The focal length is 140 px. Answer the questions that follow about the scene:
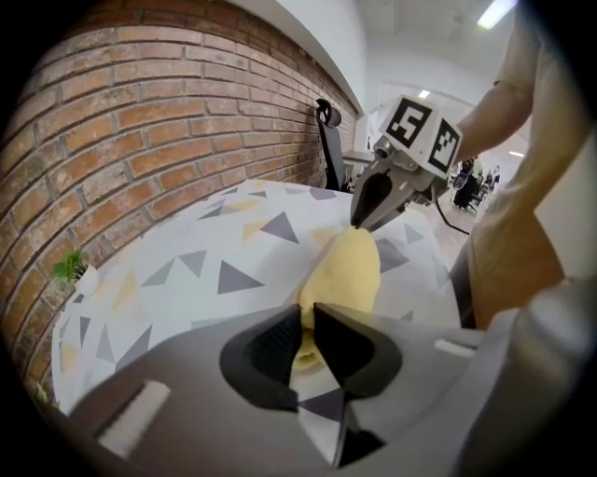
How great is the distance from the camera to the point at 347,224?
0.865ft

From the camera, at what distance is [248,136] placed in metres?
0.435

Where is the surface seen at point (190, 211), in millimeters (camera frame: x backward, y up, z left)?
(-320, 67, 297)

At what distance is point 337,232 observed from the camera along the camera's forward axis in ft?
0.793

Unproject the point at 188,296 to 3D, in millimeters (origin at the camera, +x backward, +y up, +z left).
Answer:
(-140, -76, 139)

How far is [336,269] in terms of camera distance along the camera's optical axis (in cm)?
13.6

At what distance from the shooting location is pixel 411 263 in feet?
0.586

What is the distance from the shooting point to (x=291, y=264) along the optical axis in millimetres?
186

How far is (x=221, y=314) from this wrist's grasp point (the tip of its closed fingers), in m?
0.100

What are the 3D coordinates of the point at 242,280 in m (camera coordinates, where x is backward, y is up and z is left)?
(-0.164, -0.056, 0.073)

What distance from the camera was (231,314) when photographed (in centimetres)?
12.9

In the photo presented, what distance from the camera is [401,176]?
152mm

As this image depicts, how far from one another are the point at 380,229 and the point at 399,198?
4.09 inches

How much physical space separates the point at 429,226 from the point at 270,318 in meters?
0.370

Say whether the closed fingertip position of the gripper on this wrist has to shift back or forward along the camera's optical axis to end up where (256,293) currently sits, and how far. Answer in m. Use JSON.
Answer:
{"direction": "forward", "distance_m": 0.041}

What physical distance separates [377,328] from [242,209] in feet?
1.096

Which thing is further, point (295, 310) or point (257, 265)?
point (257, 265)

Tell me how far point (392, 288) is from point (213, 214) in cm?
37.4

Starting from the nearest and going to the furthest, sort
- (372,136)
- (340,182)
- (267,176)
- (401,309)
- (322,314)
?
1. (322,314)
2. (401,309)
3. (267,176)
4. (340,182)
5. (372,136)

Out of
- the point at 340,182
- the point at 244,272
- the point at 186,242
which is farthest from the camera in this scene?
the point at 340,182

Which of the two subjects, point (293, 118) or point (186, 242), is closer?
point (186, 242)

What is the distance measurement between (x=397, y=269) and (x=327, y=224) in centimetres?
14.1

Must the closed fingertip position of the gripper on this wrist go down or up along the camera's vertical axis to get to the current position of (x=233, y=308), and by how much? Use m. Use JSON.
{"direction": "down", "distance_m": 0.026}

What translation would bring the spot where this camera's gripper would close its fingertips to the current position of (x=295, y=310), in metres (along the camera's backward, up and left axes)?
(0.009, -0.004, 0.012)

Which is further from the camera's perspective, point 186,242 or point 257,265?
point 186,242

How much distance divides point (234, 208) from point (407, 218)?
1.367ft

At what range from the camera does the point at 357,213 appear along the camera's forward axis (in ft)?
0.711
